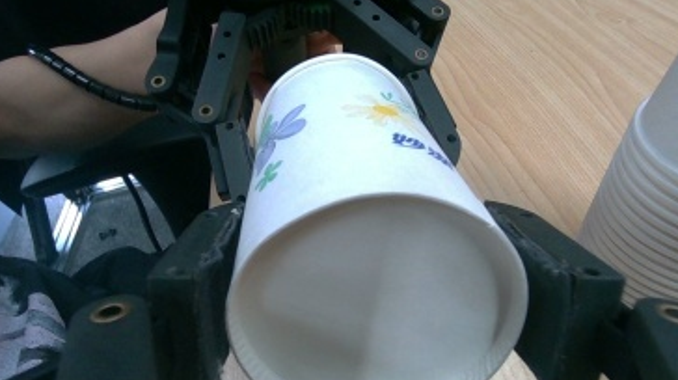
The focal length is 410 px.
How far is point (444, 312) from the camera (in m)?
0.074
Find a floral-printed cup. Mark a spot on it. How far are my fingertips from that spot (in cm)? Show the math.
Where the fingertips would meet: pixel (359, 230), depth ≈ 11.2 cm
Floral-printed cup: pixel (375, 306), depth ≈ 7.3 cm
Forward = object depth - fingertip depth = 7.3 - 11.2 = -3.9 cm
Right of the fingertips ≈ 0.0 cm
Down from the fingertips ≈ 1.1 cm
Straight-line distance = sqrt(forward^2 + right^2 + down^2) = sqrt((-3.9)^2 + 0.0^2 + 1.1^2) = 4.1 cm
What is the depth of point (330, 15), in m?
0.161
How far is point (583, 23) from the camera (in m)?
0.394
